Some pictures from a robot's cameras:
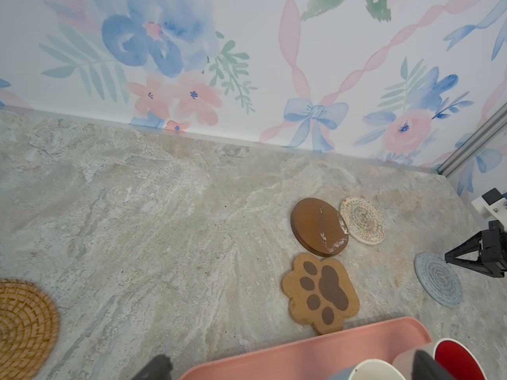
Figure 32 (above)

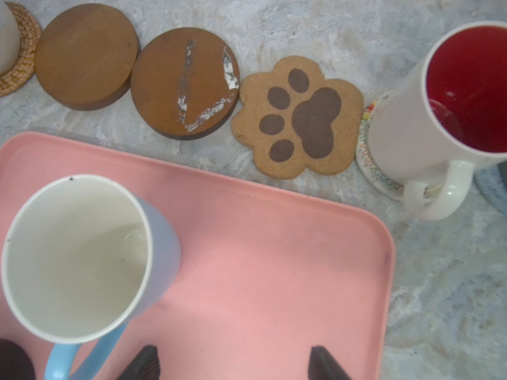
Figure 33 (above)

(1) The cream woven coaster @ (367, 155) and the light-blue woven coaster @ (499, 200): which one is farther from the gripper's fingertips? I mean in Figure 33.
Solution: light-blue woven coaster
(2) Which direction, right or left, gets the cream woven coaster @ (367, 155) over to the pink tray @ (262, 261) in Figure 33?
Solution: left
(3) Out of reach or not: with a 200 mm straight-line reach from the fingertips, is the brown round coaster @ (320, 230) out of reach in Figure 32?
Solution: yes
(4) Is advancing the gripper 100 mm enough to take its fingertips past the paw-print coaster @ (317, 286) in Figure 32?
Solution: no
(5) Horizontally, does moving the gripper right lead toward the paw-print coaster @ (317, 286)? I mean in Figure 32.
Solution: yes
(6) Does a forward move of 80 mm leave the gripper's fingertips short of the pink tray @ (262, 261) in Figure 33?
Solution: yes
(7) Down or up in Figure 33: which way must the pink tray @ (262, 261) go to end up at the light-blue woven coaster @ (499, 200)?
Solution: up
